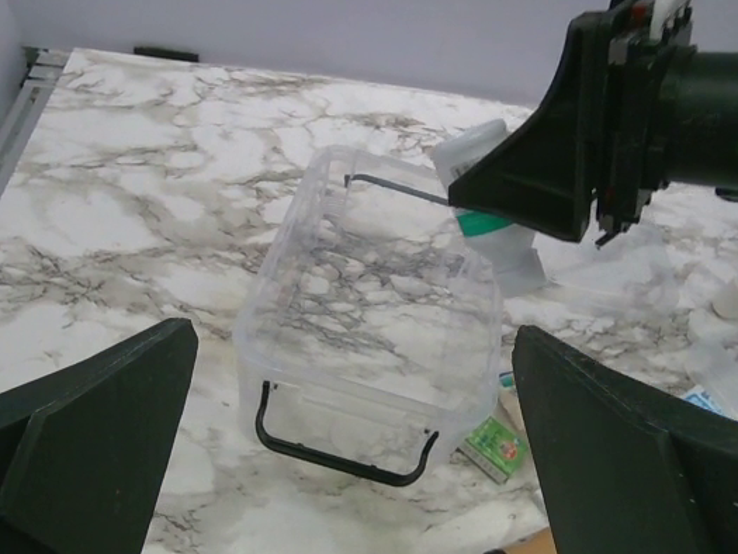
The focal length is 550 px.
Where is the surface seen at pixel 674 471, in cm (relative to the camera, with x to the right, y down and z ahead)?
(3.9, 2.5, 7.0)

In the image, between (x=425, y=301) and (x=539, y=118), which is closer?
(x=539, y=118)

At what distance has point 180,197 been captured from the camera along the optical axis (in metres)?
0.548

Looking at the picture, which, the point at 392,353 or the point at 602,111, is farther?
the point at 392,353

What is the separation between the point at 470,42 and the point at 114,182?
0.475 meters

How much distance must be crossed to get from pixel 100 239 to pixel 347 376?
0.842 feet

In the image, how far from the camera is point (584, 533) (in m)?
0.100

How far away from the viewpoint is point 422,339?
49.9 centimetres

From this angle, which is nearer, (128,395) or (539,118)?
(128,395)

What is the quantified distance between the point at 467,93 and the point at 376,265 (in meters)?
0.370

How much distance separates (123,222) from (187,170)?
9.4 centimetres

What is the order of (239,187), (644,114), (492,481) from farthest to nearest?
(239,187)
(492,481)
(644,114)

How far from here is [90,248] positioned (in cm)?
49.0

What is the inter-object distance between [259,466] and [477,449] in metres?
0.165

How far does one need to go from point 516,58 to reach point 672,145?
57.5cm

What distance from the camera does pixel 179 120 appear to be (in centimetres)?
61.9

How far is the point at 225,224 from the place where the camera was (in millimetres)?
537

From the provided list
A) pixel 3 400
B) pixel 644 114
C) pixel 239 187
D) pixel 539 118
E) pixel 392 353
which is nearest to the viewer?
pixel 3 400

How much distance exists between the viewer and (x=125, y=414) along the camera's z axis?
0.109 meters

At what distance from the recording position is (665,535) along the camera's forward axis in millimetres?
73

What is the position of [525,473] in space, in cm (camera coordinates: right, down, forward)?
(12.4, 15.6, 43.7)

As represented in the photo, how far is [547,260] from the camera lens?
59.5 centimetres

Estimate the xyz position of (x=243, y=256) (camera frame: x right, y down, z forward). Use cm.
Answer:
(-11.7, -1.9, 51.6)
